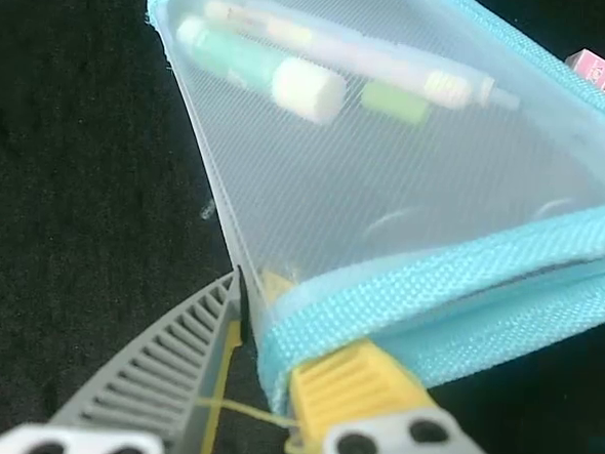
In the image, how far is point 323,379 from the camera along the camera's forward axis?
0.322ft

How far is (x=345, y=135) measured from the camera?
0.617ft

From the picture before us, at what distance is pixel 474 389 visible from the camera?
26.3cm

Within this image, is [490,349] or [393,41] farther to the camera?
[393,41]

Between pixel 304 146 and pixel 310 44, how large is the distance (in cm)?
5.4

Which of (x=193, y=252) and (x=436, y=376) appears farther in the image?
(x=193, y=252)

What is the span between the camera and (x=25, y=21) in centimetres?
24.4

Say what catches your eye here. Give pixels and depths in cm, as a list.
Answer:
- marker (259, 64): 20.2 cm
- pouch (392, 213): 17.0 cm
- table (75, 182): 25.1 cm

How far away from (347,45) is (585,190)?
11.3cm

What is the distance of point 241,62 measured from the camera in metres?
0.202

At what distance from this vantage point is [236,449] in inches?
10.20

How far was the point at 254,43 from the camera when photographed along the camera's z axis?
206 mm

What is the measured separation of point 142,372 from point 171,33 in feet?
0.558

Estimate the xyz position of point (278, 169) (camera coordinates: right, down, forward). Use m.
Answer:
(-0.009, -0.022, 0.180)

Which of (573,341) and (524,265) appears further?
(573,341)

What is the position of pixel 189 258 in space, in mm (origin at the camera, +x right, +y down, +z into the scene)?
(-62, 17, 255)

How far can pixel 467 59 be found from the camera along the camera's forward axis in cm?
19.6

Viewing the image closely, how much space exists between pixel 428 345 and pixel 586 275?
0.171ft
